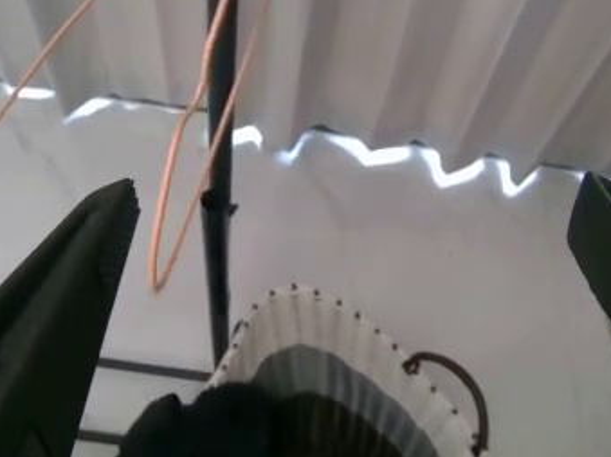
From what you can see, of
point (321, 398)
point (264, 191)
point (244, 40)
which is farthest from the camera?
point (264, 191)

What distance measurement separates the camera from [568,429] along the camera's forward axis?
123.6 cm

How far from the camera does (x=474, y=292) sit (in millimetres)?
1392

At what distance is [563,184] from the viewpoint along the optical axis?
5.245 feet

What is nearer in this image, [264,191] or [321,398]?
[321,398]

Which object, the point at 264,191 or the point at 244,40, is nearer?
the point at 244,40

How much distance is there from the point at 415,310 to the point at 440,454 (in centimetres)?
51.7

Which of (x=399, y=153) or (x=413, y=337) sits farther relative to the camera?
(x=399, y=153)

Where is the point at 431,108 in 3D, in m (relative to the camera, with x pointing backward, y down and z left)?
(-1.431, -0.298, -0.313)

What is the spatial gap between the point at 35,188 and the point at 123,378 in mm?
537

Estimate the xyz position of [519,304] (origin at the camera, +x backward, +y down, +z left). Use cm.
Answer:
(-138.3, 18.0, -50.9)

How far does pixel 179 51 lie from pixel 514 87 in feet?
2.590

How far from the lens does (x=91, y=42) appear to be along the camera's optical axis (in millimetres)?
1389

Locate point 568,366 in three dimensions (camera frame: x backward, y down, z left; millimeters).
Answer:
(-1312, 309, -593)

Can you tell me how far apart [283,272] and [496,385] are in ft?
1.743

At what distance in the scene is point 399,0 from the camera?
1156mm

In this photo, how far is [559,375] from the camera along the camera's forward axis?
129.9 cm

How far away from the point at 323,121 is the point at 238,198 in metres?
0.304

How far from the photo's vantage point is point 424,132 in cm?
150.9

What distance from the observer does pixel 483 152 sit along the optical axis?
1.550 meters

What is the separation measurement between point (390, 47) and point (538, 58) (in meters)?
0.323

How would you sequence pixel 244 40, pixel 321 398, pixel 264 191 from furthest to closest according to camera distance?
pixel 264 191, pixel 244 40, pixel 321 398

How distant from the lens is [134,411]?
3.793ft
